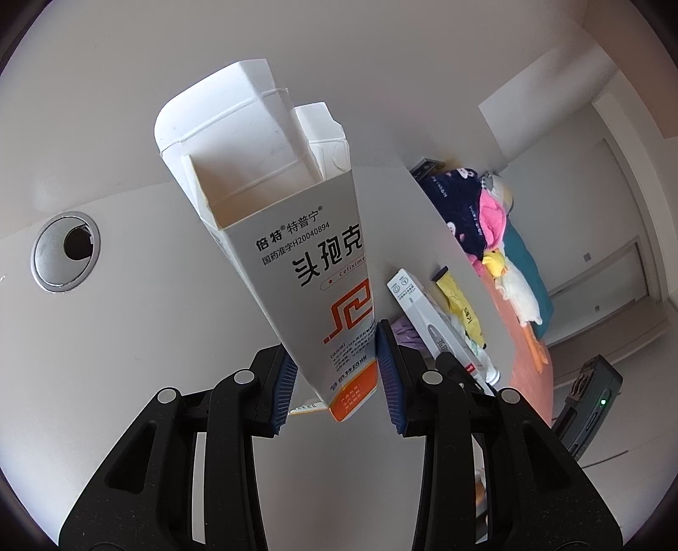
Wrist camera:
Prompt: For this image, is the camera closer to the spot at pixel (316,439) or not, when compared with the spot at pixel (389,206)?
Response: yes

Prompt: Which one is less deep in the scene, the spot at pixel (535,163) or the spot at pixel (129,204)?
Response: the spot at pixel (129,204)

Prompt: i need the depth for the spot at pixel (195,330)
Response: 5.9 inches

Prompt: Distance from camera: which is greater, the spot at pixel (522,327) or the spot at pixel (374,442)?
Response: the spot at pixel (522,327)

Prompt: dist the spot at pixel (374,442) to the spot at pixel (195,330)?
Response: 6.6 inches

